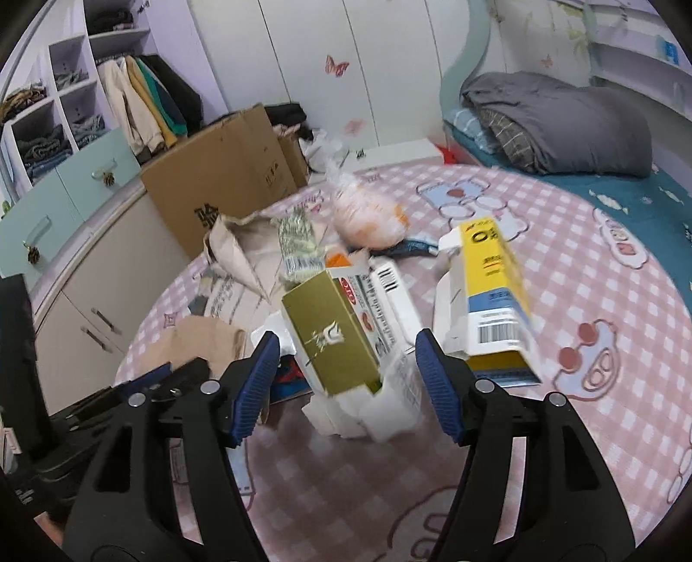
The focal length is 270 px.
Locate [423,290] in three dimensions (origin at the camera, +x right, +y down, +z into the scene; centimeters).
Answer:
(5.3, 1.7, 18.3)

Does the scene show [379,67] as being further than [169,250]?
Yes

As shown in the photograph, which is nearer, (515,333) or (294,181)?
(515,333)

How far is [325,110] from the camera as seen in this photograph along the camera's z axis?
119.8 centimetres

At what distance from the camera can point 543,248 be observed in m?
0.17

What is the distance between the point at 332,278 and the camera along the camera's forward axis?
10.9 cm

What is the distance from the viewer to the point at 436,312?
0.517ft

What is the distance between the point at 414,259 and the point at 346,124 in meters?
1.28

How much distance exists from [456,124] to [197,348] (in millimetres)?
1365

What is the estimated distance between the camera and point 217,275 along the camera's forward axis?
0.608 ft

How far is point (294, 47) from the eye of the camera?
957 mm

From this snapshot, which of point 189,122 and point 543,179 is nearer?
point 543,179

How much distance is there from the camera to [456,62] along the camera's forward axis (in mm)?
955

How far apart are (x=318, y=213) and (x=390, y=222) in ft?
0.45

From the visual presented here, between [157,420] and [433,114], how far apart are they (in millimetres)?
1502

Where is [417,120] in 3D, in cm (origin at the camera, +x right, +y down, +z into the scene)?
(36.2, -76.3, 122.2)

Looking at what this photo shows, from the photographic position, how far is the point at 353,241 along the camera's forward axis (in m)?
0.18
